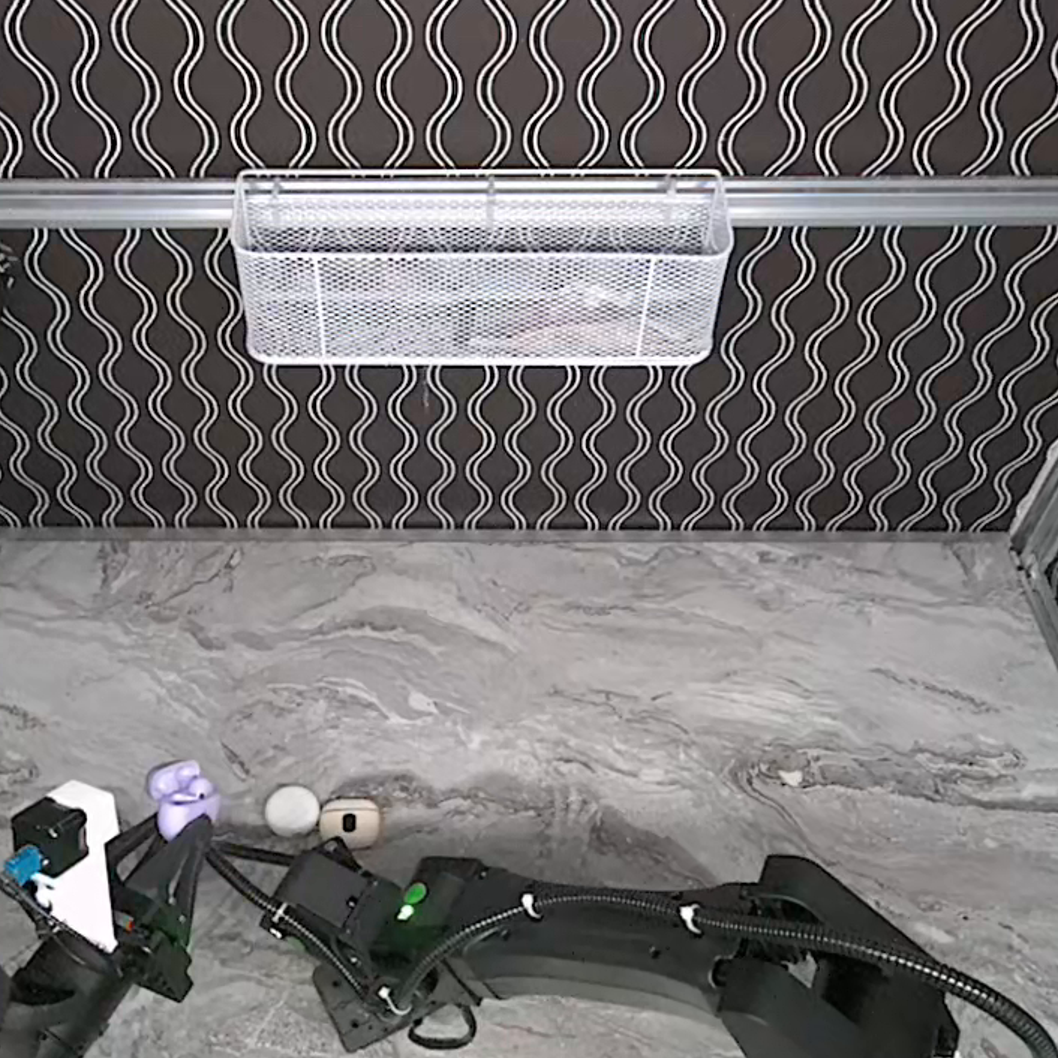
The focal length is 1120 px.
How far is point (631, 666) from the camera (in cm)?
112.3
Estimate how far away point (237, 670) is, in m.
1.117
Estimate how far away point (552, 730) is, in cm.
107.5
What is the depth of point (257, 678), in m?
1.113
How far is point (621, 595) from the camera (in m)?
1.181
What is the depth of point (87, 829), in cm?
59.4
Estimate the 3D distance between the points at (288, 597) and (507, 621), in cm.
23.2
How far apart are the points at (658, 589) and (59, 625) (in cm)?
62.8
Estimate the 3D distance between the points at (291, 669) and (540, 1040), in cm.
44.0
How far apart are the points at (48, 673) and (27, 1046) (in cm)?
60.7
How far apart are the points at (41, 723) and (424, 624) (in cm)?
38.9
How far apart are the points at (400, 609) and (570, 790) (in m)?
0.275
